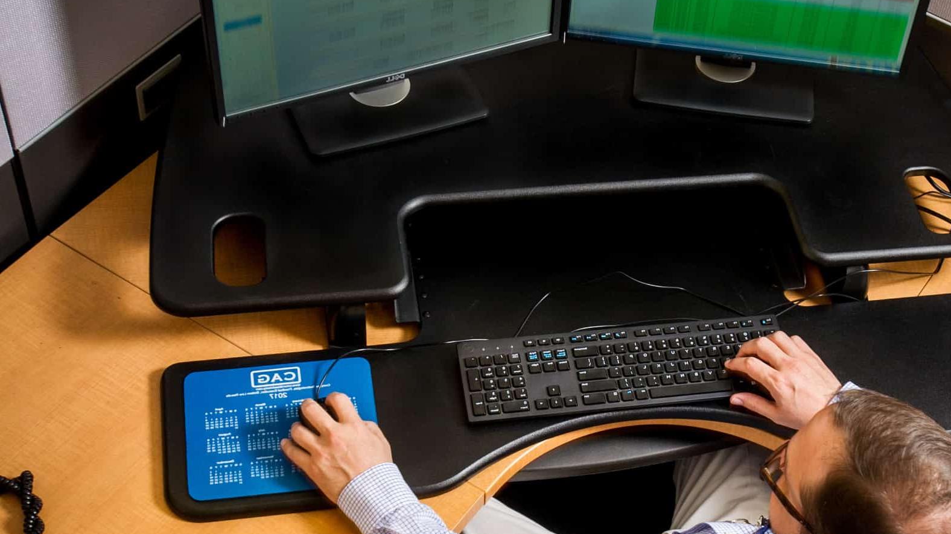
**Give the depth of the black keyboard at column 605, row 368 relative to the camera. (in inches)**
90.6

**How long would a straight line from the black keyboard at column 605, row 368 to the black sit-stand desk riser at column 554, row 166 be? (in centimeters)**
29.9

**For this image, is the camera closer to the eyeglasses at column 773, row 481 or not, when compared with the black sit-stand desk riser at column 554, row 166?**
yes

